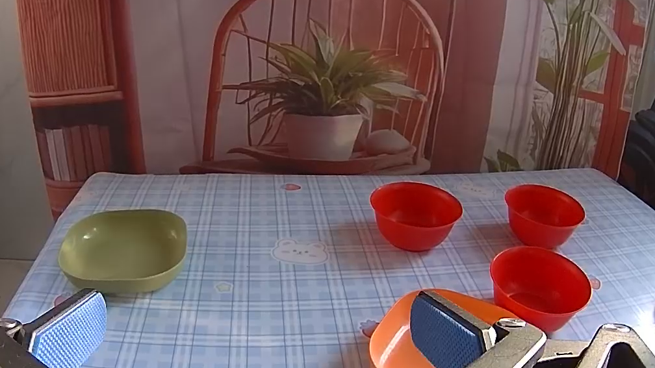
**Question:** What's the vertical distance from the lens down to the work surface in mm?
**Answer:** 341

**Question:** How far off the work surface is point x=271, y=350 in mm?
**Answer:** 0

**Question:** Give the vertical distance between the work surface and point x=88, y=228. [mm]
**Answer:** 29

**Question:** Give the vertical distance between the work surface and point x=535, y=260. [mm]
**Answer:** 38

